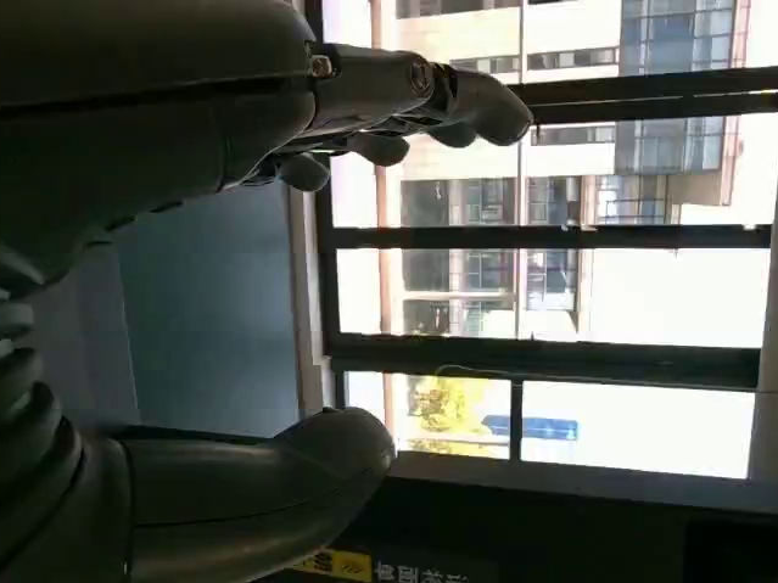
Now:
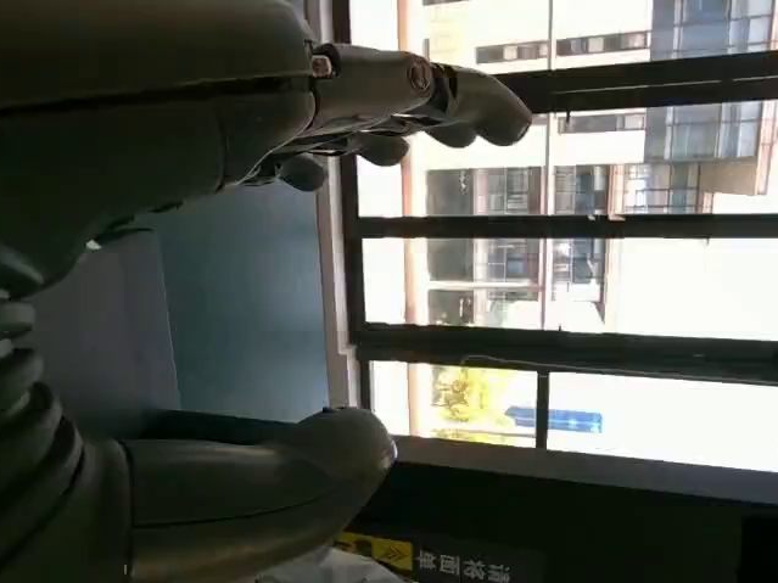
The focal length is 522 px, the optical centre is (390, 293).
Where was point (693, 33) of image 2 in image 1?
[659, 50]
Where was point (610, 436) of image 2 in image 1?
[585, 443]
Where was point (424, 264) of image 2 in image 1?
[399, 275]
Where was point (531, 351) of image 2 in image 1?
[505, 360]
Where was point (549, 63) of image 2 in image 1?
[520, 77]
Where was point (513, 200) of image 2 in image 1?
[488, 210]
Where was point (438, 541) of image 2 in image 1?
[397, 553]
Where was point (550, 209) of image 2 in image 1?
[524, 220]
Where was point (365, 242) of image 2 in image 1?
[340, 253]
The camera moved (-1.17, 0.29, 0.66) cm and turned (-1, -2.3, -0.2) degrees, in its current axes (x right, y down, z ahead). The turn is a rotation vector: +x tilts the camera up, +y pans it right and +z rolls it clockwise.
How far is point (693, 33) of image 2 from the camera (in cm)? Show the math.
Match in image 1: (659, 50)
Lens distortion: small
With the camera's turn undone = (659, 50) rotated by (1, 2.3, 0.2) degrees = (689, 34)
Disparity in x = 689 - 693 = -4 px, too small to triangulate
Depth ≈ 167.9 cm
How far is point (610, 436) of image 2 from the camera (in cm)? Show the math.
Match in image 1: (585, 443)
Lens distortion: small
With the camera's turn undone = (585, 443) rotated by (1, 2.3, 0.2) degrees = (608, 436)
Disparity in x = 608 - 610 = -2 px, too small to triangulate
Depth ≈ 203.2 cm
